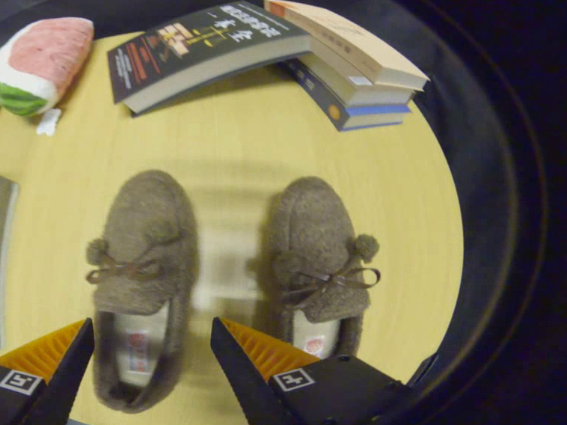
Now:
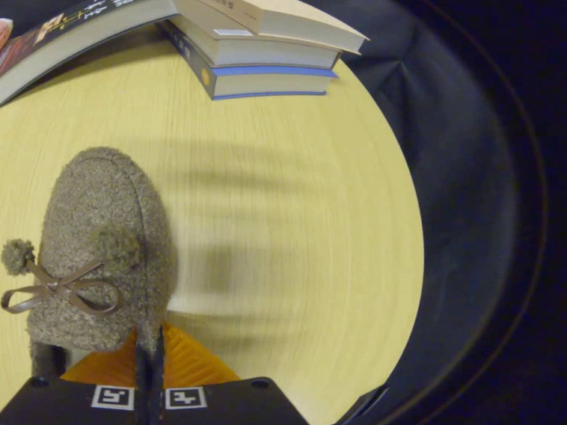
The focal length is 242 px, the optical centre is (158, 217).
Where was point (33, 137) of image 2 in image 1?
[202, 152]
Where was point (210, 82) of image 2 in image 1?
[340, 117]
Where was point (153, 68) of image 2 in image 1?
[282, 94]
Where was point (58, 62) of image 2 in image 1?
[208, 79]
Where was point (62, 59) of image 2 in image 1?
[212, 76]
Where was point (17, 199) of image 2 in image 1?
[208, 213]
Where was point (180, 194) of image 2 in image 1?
hidden
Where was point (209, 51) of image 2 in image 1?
[340, 91]
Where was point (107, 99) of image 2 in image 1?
[261, 122]
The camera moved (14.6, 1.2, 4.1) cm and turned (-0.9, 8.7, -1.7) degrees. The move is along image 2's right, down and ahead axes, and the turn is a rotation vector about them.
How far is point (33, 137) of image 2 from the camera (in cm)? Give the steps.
Match in image 1: (202, 152)
Lens distortion: too large to triangulate
Estimated depth: about 21.9 cm
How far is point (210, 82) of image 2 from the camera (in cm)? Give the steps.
Match in image 1: (340, 117)
Lens distortion: too large to triangulate
Estimated depth: about 20.3 cm
